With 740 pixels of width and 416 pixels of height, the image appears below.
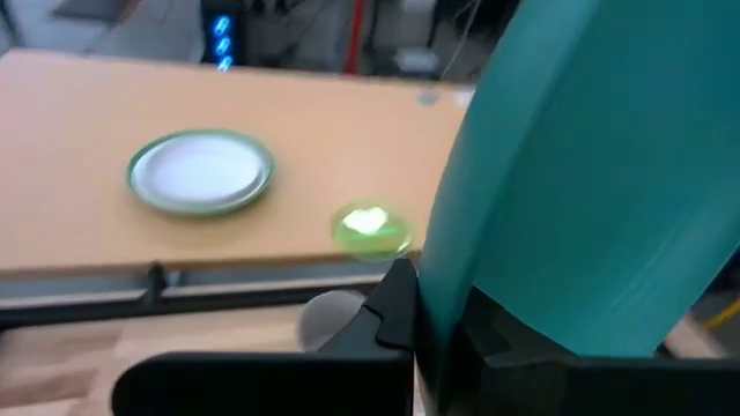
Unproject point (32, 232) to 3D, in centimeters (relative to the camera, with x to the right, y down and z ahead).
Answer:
(-52.0, 3.3, 56.6)

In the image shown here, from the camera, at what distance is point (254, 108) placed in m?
0.96

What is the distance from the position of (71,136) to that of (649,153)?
0.95 m

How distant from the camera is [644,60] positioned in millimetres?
113

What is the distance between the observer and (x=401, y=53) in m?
3.14

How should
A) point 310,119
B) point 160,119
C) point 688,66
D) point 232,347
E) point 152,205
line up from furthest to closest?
1. point 310,119
2. point 160,119
3. point 152,205
4. point 232,347
5. point 688,66

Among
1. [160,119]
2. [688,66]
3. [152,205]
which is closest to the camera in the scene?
[688,66]

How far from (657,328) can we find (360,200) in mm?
610

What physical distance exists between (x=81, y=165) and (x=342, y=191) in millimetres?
490

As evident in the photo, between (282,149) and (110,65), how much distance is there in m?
0.58

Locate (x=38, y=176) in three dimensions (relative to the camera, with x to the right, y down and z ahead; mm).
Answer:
(-591, -62, 653)

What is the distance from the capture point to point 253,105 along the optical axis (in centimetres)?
96.3

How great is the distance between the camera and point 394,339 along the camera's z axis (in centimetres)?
6.1

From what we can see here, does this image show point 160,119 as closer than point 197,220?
No

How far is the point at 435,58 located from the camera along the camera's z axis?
3.12 meters

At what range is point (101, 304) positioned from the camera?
493mm

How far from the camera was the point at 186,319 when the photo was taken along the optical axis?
506 mm

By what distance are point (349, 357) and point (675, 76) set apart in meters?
0.14

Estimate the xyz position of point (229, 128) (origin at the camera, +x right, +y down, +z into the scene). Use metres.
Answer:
(-0.334, -0.191, 0.865)

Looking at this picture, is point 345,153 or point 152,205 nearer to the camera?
point 152,205

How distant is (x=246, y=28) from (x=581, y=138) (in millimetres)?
2847

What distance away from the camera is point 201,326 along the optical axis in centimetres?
50.2
